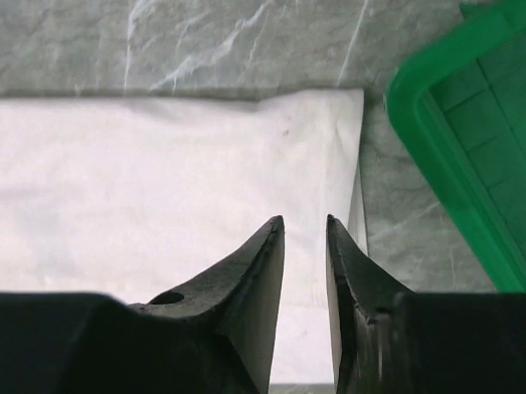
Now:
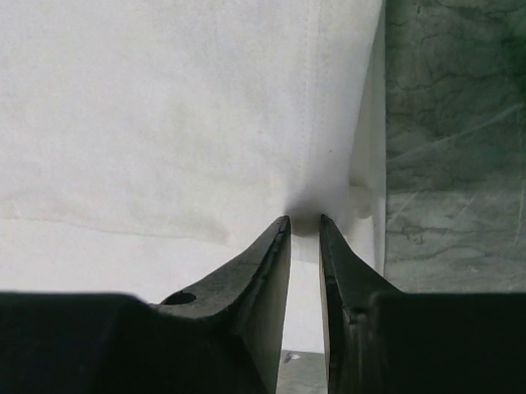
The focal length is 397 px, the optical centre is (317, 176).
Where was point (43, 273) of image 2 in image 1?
hidden
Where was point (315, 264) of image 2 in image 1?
[324, 313]
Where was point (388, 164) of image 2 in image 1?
[368, 241]
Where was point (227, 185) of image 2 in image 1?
hidden
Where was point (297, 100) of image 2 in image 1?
[312, 207]
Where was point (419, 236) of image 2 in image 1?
hidden
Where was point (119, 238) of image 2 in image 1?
hidden
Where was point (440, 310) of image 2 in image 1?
on the gripper
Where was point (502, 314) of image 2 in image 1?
on the gripper
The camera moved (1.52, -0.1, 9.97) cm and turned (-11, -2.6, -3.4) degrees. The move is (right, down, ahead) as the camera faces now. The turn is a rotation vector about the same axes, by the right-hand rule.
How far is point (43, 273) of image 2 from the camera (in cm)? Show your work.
Same point in image 1: hidden, so can't triangulate
Depth by eye ≈ 22.2 cm
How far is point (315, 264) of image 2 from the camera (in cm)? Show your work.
Same point in image 1: (324, 313)
Lens distortion: small
With the camera's turn undone = (324, 313) rotated by (11, 2.6, 3.4) degrees = (336, 233)
Shift in y = 233 - 264 = -31 px
Pixels from centre = 233 - 176 = 57 px
Depth = (focal length · move down - pixels from centre · move ahead) / shift = (397 · (-0.1) - 57 · 9.97) / (-31) = (-39.7 - 568.29) / (-31) = -607.99 / (-31) = 19.6 cm
